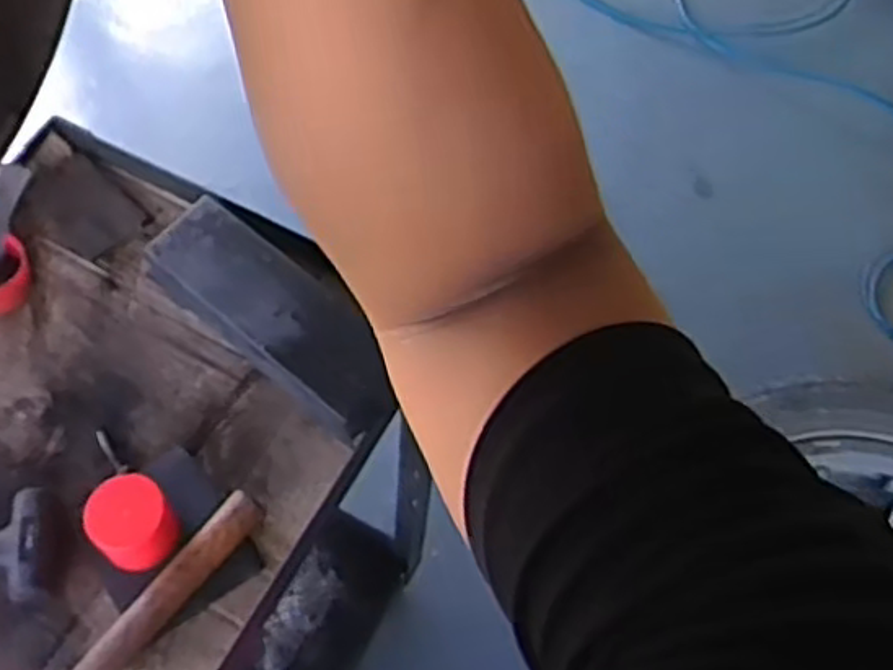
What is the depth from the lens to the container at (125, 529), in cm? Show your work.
Edges: (131, 472), (131, 573)
Actual span across the line of sight ≈ 8.5 cm
Span in pixels = 573 - 472 = 101 px
Focal length ≈ 980 px
Distance from the camera = focal length · actual span / span in pixels = 980 · 8.5 / 101 = 82.5 cm
